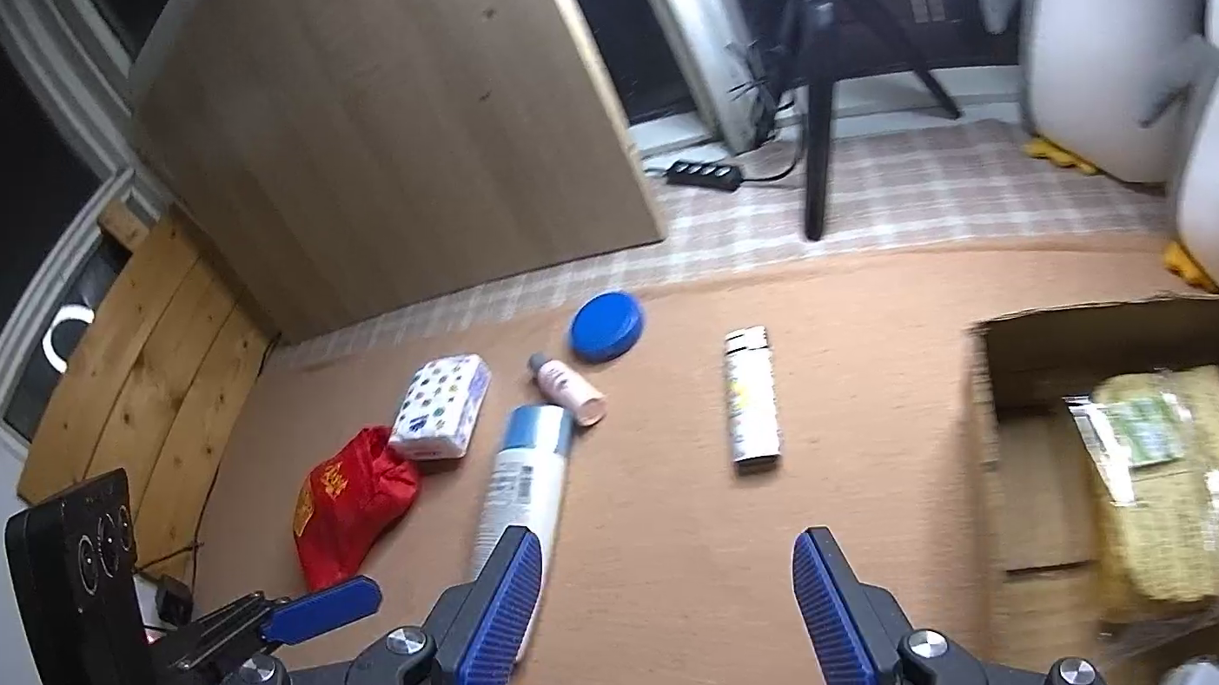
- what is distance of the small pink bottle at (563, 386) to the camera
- Roughly 32.0 cm.
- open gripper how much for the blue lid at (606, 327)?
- Roughly 5.2 cm.
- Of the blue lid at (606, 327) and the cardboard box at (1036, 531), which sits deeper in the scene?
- The blue lid.
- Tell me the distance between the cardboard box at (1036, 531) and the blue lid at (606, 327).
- Roughly 27.2 cm.
